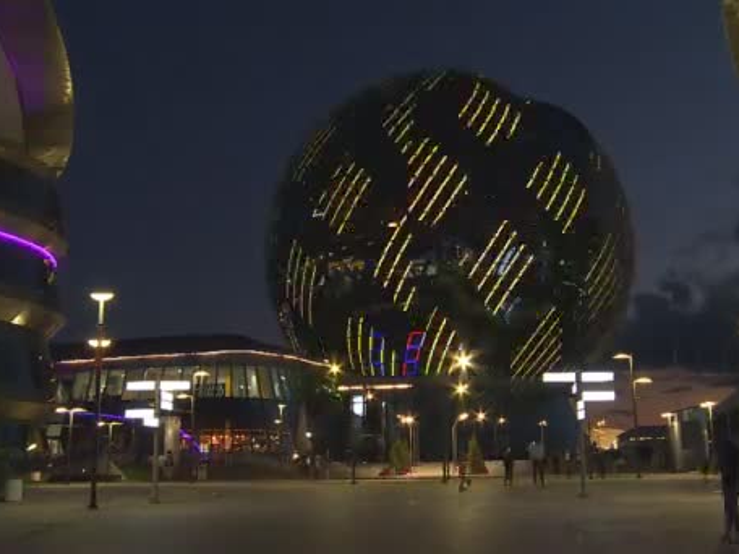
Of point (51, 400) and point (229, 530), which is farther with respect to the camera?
point (51, 400)

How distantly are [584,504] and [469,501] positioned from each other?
3914 millimetres

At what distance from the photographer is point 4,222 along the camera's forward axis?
179 ft

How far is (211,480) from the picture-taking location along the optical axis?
203 feet

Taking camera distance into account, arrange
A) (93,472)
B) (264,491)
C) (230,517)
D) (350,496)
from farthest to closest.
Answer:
(264,491), (350,496), (93,472), (230,517)

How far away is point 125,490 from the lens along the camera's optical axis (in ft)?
142

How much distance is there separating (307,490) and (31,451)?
80.2 feet

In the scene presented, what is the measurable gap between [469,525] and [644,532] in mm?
3400

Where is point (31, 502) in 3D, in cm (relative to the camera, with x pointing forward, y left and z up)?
(3100, 1058, -708)

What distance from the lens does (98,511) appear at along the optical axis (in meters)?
25.6

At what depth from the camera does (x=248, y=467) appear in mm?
65096

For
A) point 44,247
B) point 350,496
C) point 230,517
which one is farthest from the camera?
point 44,247

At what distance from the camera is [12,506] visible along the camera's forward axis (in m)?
28.9

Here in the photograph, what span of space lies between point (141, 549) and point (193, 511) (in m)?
10.9

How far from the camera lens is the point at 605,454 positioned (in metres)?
68.6

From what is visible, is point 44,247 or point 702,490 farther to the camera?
point 44,247

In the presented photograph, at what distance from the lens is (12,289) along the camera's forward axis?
54.9 metres

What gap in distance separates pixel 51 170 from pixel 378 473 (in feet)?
93.4

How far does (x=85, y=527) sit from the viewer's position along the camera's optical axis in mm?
19551

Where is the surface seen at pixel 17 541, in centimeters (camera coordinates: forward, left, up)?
(1637, 583, -438)

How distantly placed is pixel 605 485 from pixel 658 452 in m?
34.0

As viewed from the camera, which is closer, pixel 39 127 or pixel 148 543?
pixel 148 543

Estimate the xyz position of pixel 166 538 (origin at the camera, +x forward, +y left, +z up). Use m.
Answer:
(16.54, 3.40, -4.38)
